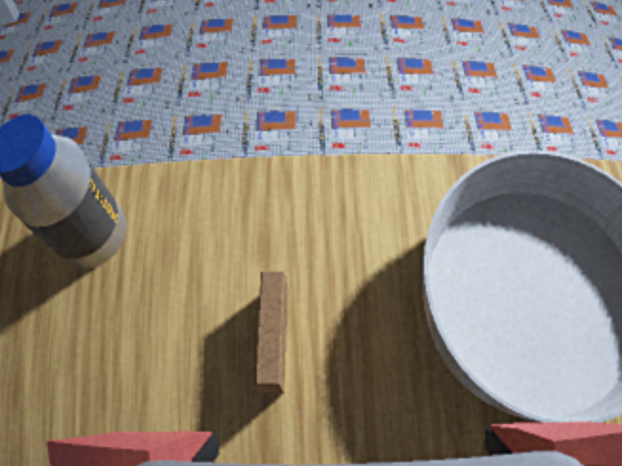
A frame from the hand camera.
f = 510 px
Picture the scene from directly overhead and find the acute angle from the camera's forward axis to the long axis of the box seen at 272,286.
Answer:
4°
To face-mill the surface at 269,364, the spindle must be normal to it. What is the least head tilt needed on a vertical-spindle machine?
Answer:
1°
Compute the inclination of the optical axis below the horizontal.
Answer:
65°
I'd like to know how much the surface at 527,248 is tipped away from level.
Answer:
0°
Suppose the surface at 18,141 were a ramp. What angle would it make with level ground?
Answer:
0°
